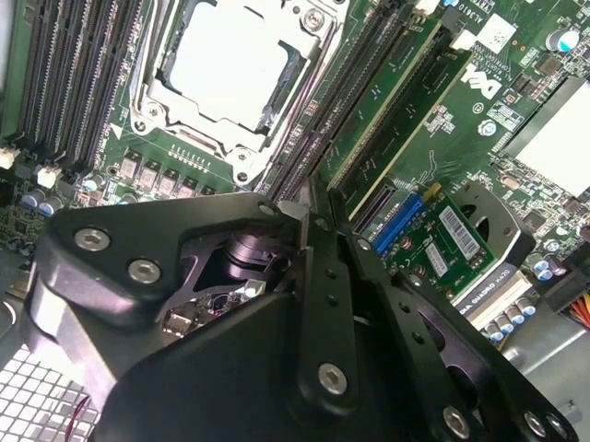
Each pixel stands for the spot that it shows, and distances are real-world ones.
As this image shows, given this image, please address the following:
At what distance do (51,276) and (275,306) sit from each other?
0.151 feet

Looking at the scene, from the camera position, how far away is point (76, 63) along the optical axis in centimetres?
16.4

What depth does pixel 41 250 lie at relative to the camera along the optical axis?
0.231ft

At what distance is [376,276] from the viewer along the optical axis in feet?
0.374

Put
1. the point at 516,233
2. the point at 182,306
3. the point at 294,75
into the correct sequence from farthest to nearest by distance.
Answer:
the point at 182,306
the point at 294,75
the point at 516,233

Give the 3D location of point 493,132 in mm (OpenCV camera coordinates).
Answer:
(97, -42, 176)

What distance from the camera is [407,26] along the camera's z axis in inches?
5.96

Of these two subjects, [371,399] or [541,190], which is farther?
[541,190]

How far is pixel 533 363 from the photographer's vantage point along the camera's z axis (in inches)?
8.94

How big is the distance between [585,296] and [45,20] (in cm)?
30.2

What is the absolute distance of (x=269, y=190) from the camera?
0.196 meters

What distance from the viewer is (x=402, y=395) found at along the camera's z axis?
0.242ft

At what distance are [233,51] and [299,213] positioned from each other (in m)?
0.077

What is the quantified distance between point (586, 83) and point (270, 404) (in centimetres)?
18.5

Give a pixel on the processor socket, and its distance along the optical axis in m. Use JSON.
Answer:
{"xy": [230, 55], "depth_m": 0.156}

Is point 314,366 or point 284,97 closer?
point 314,366

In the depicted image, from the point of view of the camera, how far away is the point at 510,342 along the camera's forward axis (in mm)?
244

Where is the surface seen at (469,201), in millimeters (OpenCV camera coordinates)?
(78, -8, 161)
